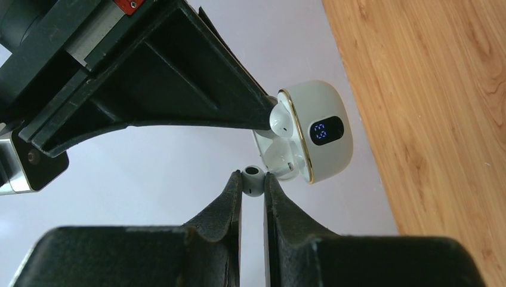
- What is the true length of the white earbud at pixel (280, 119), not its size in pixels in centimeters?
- 1.8 cm
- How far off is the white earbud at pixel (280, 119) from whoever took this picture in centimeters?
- 13.4 cm
